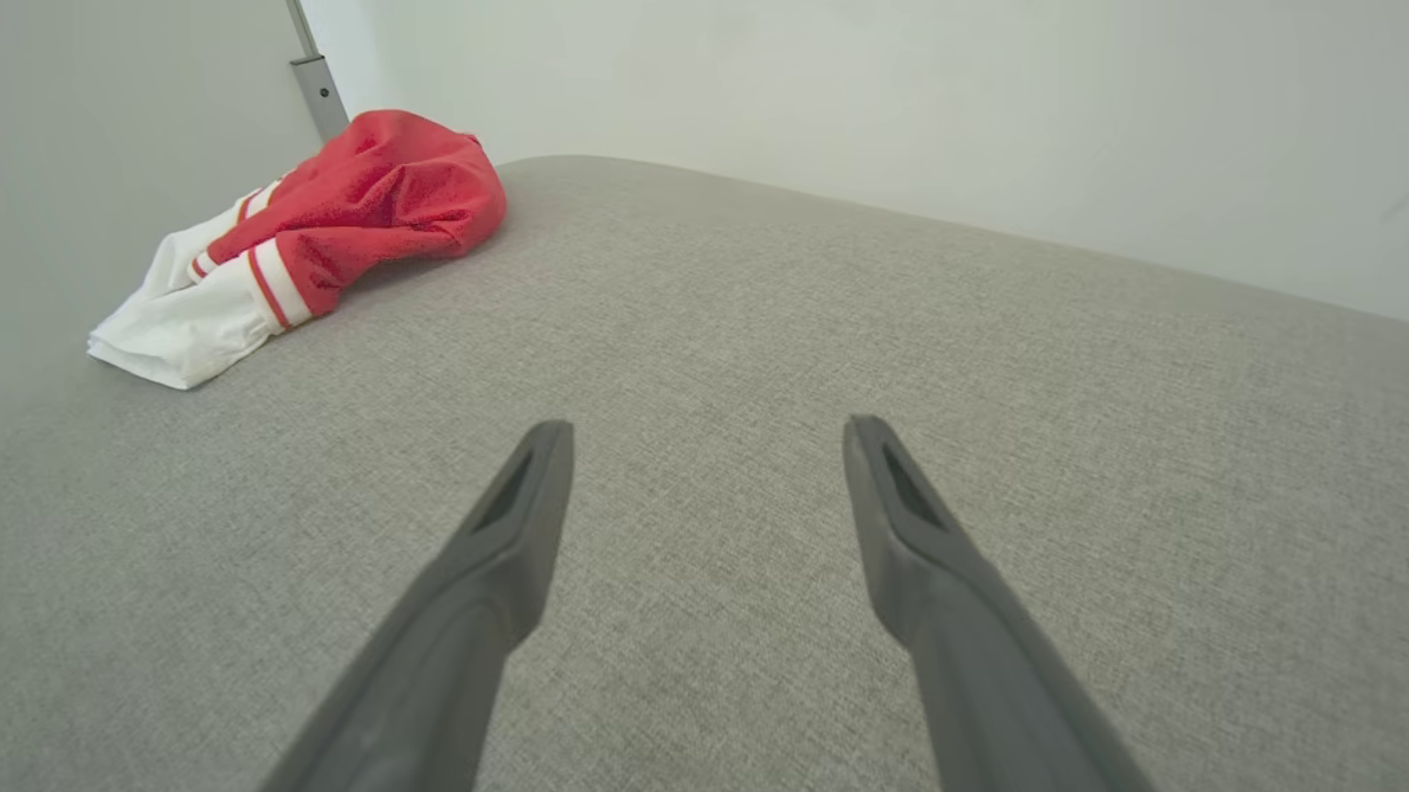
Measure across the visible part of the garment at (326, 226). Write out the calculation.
Real size ≈ 21.7 cm
Edge pixels: (88, 345), (483, 149)
Size in pixels = √((483 - 88)² + (345 - 149)²) = 441 px
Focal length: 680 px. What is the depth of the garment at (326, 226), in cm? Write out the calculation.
Depth = focal length × real size / size in pixels = 680 × 21.7 / 441 = 33.5 cm
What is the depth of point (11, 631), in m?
0.208
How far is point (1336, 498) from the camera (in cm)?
18.1
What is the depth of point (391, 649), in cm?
6.9
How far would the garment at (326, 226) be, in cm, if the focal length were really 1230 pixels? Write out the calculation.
Depth = focal length × real size / size in pixels = 1230 × 21.7 / 441 = 60.5 cm
